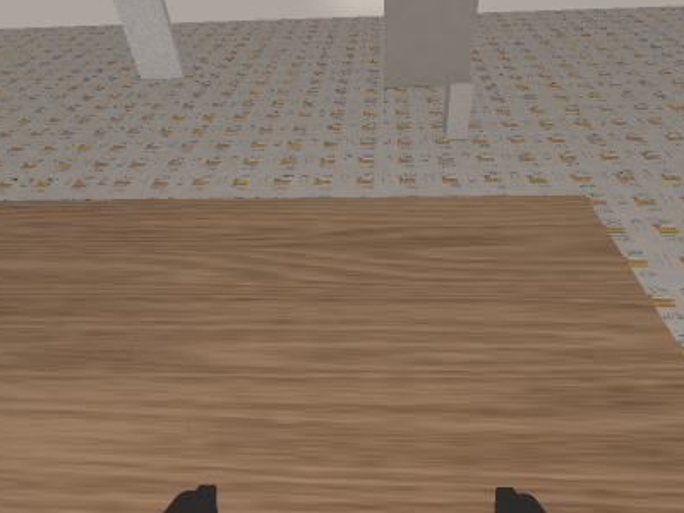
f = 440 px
Operator: I'd like the distance from the camera to point (16, 277).
1. 36.9 inches
2. 17.4 inches
Robot: 2.
Operator: I'm checking: point (352, 378) further than 6 inches from the camera?
1. Yes
2. No
Robot: 1.
Operator: Give the depth of point (98, 378) relative to the camera.
1. 39.9 inches
2. 69.1 inches
3. 13.3 inches
4. 23.0 inches
Robot: 3.
Operator: In this picture, how far from the camera is point (95, 115)?
1. 208.3 inches
2. 452.3 inches
3. 982.4 inches
4. 95.9 inches
Robot: 4.
Operator: Looking at this photo, is point (345, 349) farther from the camera than point (182, 227)?
1. Yes
2. No
Robot: 2.
Operator: Depth reading at point (54, 359)?
1. 6.4 inches
2. 14.0 inches
Robot: 2.
Operator: What's the spatial distance between point (182, 227) and point (16, 277)?
1. 28.2 inches
2. 3.0 inches
3. 13.4 inches
4. 6.3 inches
Robot: 4.
